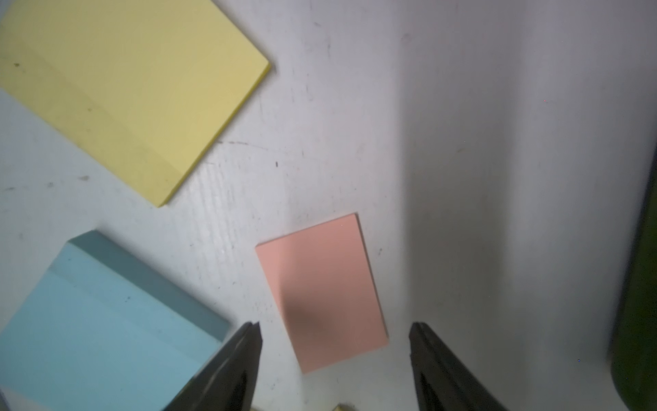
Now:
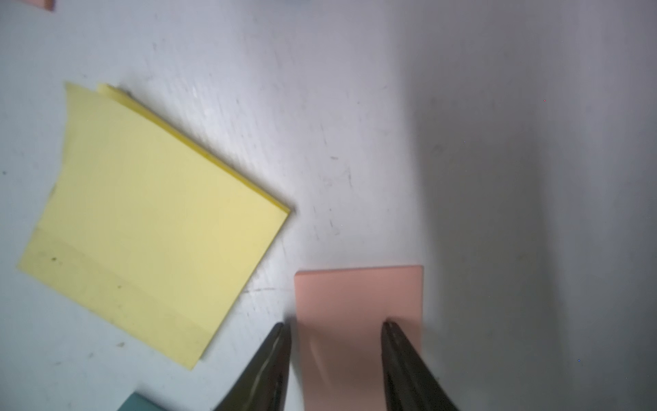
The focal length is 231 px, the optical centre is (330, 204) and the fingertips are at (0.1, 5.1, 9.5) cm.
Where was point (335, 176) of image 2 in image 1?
[315, 42]
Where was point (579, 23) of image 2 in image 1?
out of view
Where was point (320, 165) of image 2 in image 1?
[303, 28]
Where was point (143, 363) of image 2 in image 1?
[107, 202]
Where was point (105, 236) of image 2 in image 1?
[78, 51]
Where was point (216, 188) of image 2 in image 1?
[202, 24]
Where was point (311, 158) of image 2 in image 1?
[296, 19]
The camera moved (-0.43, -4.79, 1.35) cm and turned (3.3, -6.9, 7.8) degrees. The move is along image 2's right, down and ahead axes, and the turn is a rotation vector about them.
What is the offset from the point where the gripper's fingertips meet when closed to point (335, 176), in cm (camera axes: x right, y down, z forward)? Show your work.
Match in image 1: (315, 42)
Lens distortion: small, but non-square pixels can throw off triangulation
Depth ~ 8.9 cm
Right of the camera = (x - centre x) * depth / focal length = (335 - 330) * 8.9 / 231 = 0.2 cm
Down from the camera = (y - centre y) * depth / focal length = (176 - 204) * 8.9 / 231 = -1.1 cm
Offset = (right, down, depth) - fingertips = (0.2, -1.1, 8.9) - (0.1, 5.1, 9.5) = (0.1, -6.2, -0.6) cm
Between the fingers? no
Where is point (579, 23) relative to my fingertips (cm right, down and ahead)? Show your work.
Match in image 1: out of view, so can't triangulate
Depth ~ 8.1 cm
Right of the camera ~ 8.8 cm
Down from the camera ~ -6.0 cm
Offset = (right, down, depth) - fingertips = (8.8, -6.0, 8.1) - (0.1, 5.1, 9.5) = (8.7, -11.1, -1.4) cm
Between the fingers? no
